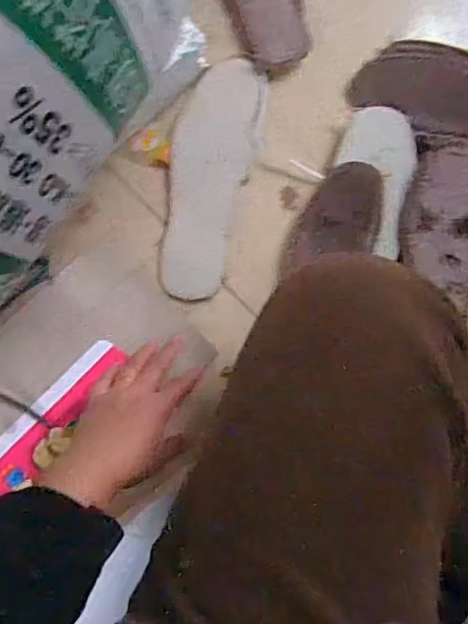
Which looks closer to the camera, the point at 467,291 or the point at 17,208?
the point at 17,208

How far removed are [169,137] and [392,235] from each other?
0.258 m

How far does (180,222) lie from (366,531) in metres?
0.354

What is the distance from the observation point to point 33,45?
0.299 metres

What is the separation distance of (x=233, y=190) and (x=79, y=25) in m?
0.294

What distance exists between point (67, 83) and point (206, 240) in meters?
0.277

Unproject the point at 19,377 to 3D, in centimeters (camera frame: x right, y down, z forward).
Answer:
(-22.4, 6.7, 56.8)

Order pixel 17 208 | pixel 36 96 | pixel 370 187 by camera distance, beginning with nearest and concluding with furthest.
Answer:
pixel 36 96 < pixel 17 208 < pixel 370 187

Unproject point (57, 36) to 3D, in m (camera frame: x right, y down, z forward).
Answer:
(-0.102, -0.160, 0.308)

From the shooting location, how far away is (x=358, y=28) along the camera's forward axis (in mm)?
597

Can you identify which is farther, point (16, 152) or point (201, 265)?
point (201, 265)

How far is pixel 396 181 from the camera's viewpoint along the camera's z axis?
56.5cm

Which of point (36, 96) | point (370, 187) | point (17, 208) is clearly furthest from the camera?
point (370, 187)

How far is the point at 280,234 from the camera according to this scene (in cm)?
59.2

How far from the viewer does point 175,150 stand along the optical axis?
593 mm

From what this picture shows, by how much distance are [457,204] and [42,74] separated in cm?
40.9

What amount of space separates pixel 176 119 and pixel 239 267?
0.581ft

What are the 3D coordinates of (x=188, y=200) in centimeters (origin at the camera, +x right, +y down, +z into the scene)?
(-5.1, -12.2, 59.4)

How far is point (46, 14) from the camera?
295 mm

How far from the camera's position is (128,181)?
591mm

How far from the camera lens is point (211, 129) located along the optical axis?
59.4 cm

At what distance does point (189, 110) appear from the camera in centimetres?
59.4

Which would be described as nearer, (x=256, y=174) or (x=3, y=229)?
(x=3, y=229)
